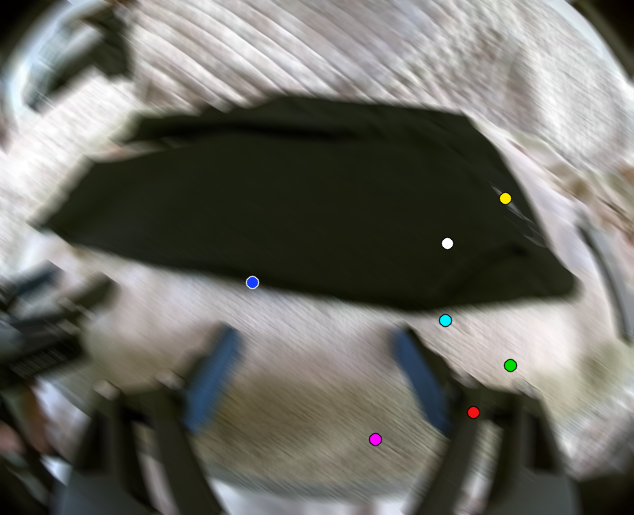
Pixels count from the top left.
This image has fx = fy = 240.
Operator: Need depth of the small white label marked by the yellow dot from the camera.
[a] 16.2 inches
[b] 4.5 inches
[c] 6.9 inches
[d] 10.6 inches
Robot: [c]
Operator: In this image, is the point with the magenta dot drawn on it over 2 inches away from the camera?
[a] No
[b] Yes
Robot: [b]
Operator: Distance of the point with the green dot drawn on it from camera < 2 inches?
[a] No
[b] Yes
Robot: [a]
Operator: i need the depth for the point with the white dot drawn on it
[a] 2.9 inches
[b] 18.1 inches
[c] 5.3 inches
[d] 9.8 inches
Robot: [c]
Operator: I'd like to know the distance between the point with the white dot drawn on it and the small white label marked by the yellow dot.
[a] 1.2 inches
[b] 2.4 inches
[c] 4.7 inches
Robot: [c]
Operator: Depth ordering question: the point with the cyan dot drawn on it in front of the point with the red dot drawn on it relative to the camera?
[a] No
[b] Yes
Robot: [a]
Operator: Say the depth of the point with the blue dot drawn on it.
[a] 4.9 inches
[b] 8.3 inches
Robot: [a]
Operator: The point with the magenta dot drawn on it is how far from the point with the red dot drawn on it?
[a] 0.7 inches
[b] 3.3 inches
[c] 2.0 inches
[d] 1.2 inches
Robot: [c]
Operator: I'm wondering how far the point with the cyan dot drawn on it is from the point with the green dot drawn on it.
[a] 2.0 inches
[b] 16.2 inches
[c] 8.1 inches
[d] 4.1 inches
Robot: [a]
